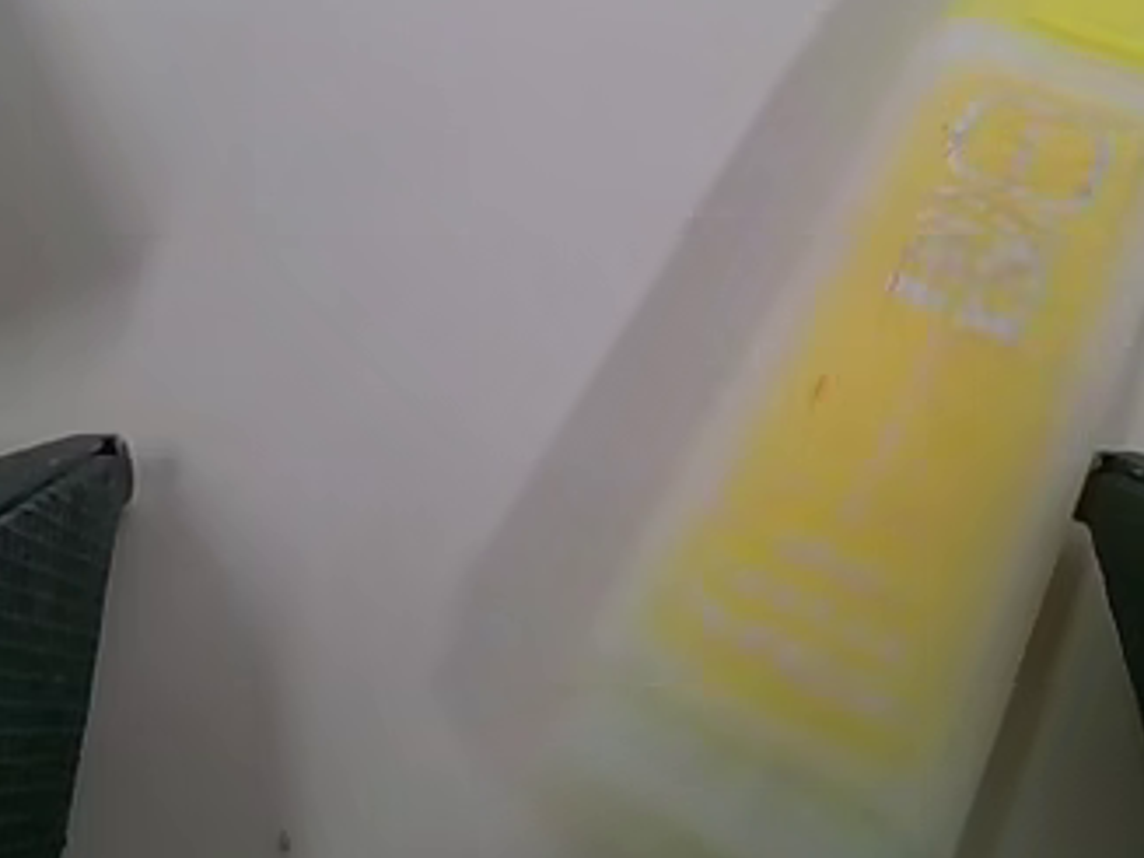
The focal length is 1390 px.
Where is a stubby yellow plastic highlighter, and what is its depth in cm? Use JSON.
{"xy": [795, 681], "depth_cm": 8.2}
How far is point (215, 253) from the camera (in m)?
0.119
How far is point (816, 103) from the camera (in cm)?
13.5
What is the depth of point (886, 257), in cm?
10.4
